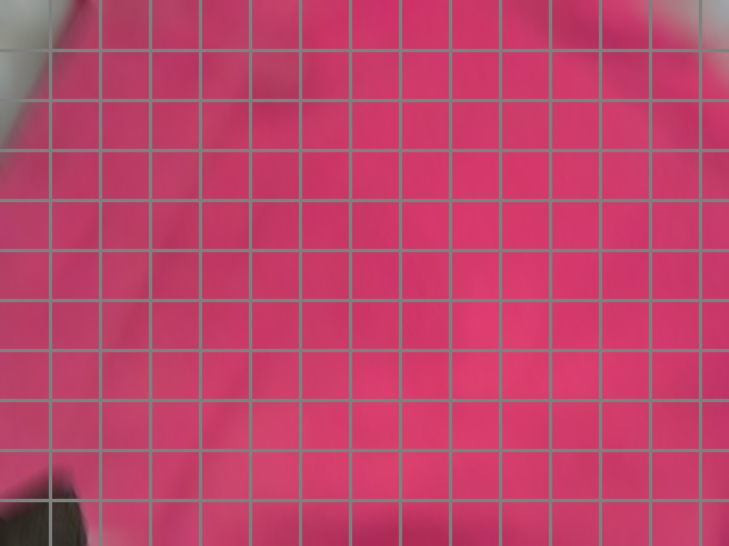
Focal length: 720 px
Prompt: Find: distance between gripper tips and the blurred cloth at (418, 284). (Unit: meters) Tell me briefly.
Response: approx 0.14 meters

